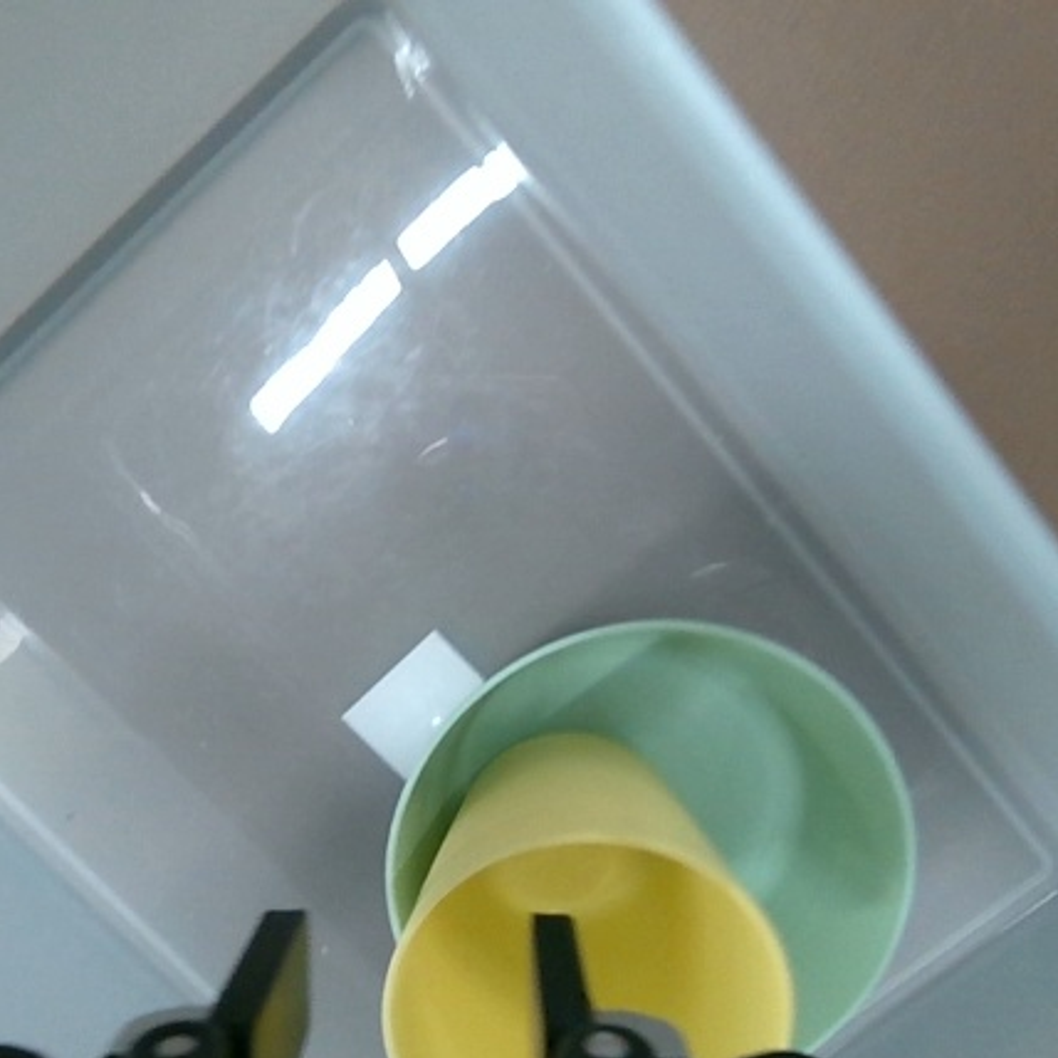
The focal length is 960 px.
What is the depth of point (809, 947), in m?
0.244
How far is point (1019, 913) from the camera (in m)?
0.265
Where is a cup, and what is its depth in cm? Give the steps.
Position in the image: (572, 826)
Opposite edges: (383, 1023), (722, 861)
Size in pixels = √((722 - 383)² + (1023 - 861)²) = 376 px
Real size ≈ 7.4 cm
Depth = focal length × real size / size in pixels = 960 × 7.4 / 376 = 18.9 cm
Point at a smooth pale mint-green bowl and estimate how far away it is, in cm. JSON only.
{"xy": [757, 740], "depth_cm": 25.1}
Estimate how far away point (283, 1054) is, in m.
0.145
